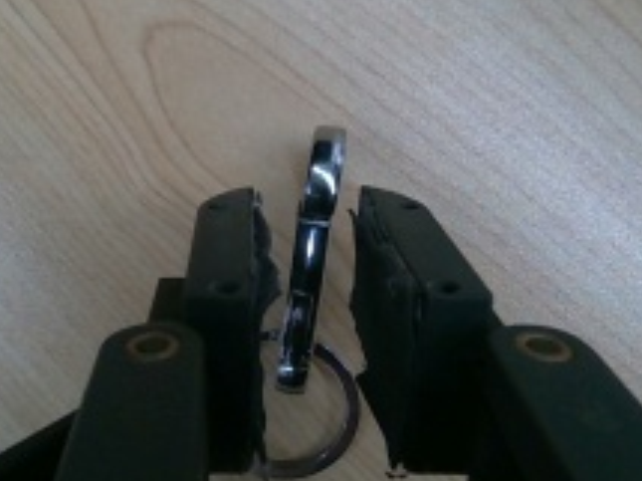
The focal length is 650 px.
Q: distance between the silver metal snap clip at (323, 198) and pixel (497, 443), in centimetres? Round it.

4 centimetres

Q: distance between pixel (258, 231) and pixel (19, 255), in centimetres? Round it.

6 centimetres

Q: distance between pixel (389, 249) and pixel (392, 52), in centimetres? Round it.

6 centimetres

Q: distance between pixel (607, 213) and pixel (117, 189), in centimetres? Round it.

10 centimetres

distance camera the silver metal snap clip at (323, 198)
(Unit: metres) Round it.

0.09 metres

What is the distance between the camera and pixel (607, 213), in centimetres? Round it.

13 centimetres

